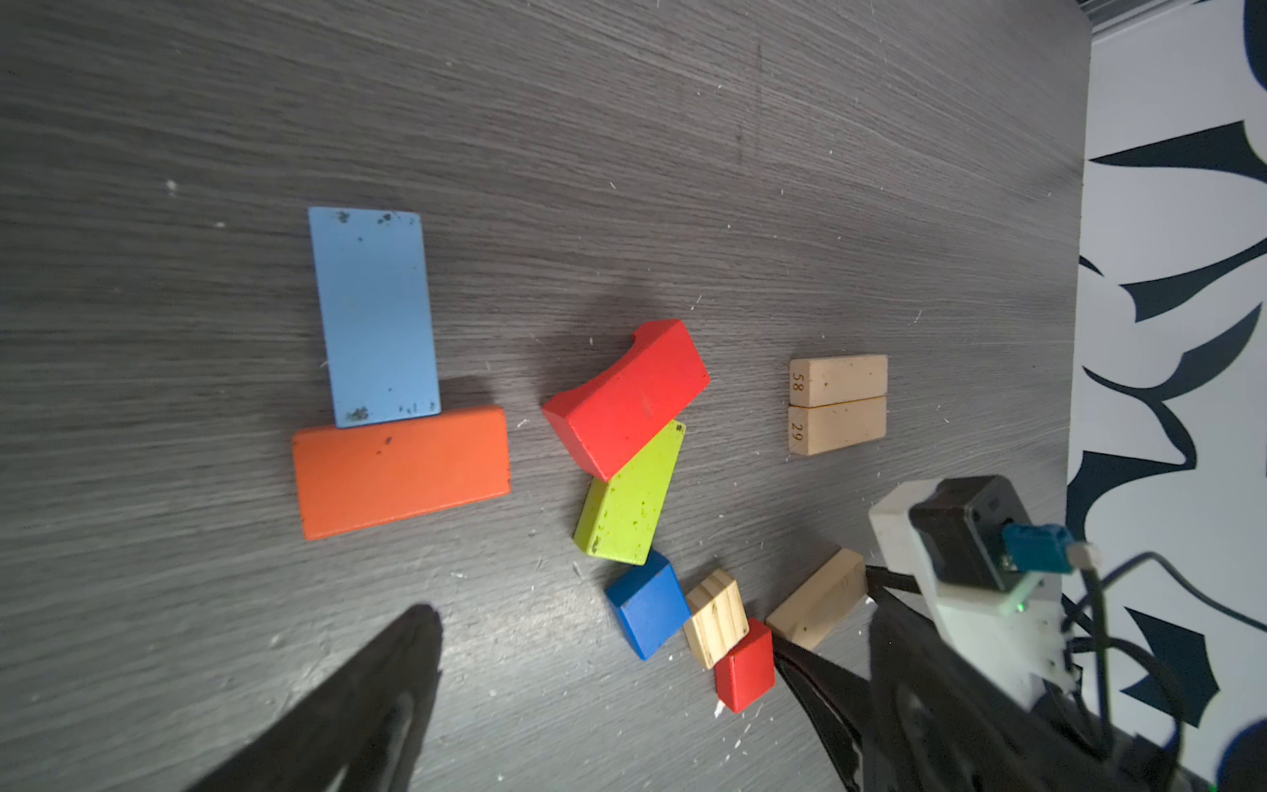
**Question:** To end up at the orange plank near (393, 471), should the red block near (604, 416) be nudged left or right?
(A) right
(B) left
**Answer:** B

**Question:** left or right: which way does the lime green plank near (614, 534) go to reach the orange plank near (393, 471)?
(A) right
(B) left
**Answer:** B

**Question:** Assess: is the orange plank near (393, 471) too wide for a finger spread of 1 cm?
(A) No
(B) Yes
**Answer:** B

